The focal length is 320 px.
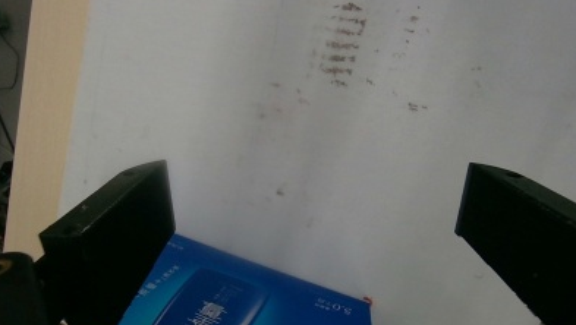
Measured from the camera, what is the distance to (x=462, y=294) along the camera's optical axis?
0.949 ft

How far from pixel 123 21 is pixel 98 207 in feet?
1.054

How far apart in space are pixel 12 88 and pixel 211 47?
49.27 inches

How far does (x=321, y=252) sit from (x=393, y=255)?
0.067 m

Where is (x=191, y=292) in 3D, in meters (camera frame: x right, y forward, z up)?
(-0.077, 0.250, -0.103)

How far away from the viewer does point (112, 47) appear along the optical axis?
1.071 ft

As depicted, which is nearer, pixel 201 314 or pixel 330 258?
pixel 201 314

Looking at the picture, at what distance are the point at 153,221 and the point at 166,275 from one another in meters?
0.204

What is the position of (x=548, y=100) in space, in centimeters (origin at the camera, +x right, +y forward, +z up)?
(21.4, 26.2, 5.1)

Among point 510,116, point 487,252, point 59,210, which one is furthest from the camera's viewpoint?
point 59,210

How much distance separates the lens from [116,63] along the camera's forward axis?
32.8 cm

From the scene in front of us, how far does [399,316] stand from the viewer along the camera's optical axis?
11.88 inches

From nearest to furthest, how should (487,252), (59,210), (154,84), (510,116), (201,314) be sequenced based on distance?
(487,252) < (201,314) < (510,116) < (154,84) < (59,210)

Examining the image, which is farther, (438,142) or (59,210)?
(59,210)

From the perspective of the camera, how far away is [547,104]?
0.263m

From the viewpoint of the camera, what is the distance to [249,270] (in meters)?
0.305

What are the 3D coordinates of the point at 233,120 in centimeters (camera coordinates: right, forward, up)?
(-5.3, 31.1, 4.1)

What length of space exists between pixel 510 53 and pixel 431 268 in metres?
0.197

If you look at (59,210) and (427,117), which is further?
(59,210)

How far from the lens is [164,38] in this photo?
1.034ft

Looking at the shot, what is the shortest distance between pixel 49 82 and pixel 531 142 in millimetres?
498

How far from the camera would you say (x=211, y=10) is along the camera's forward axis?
0.304m

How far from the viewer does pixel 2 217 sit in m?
1.199
